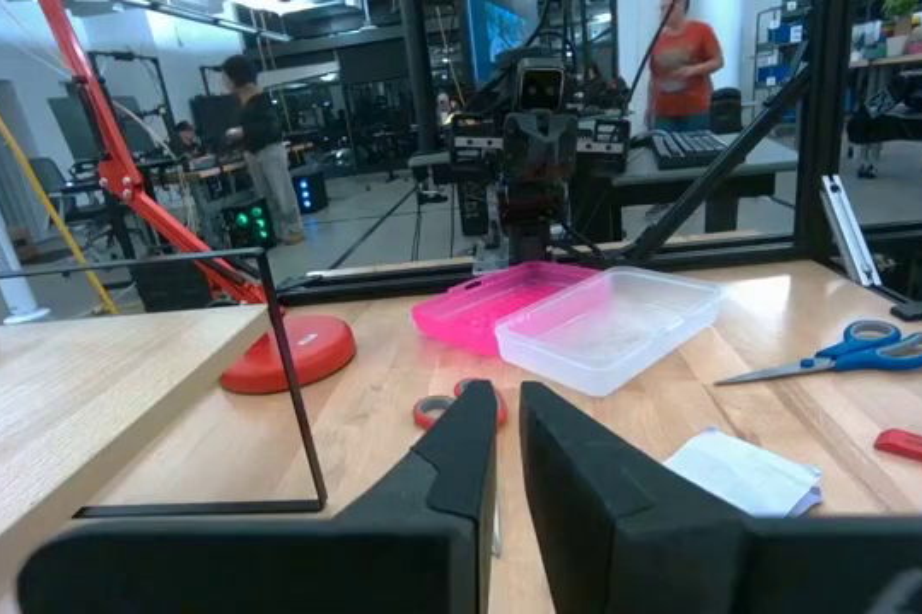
What two moves in the plane normal to the approach direction would put the TCP in line with the red block at (900, 442) (cm)? Roughly is fine.
27cm right, 14cm down.
Would the red block at (900, 442) remain out ahead of the end effector after it moves 10cm forward?
Yes.
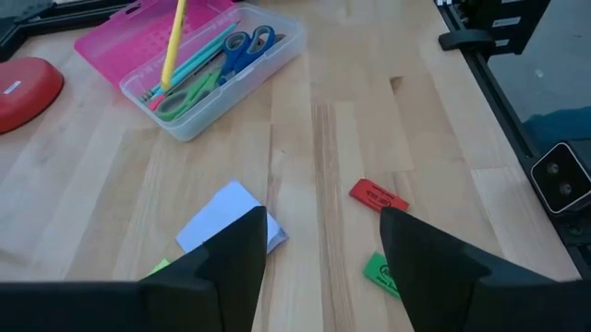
What two moves in the plane normal to the approach direction would put the TCP in line with the green eraser at (376, 271) (cm)? Roughly is fine.
5cm right, 10cm down.
Would the green eraser at (376, 271) remain out ahead of the end effector after it moves 5.2cm forward?
Yes.
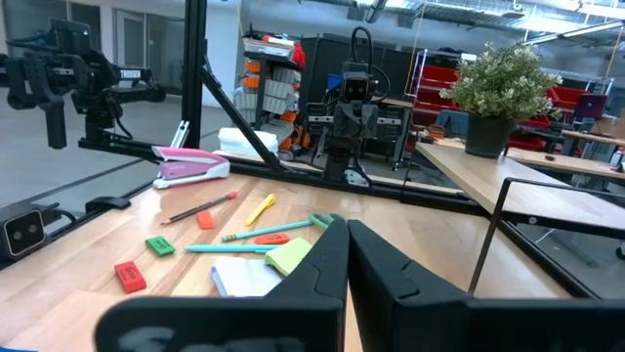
What two moves in the plane normal to the approach direction would put the TCP in line with the teal pen at (202, 248) (cm)? Roughly is fine.
16cm left, 18cm down.
Would the teal pen at (202, 248) remain out ahead of the end effector after it moves 20cm forward?
Yes.
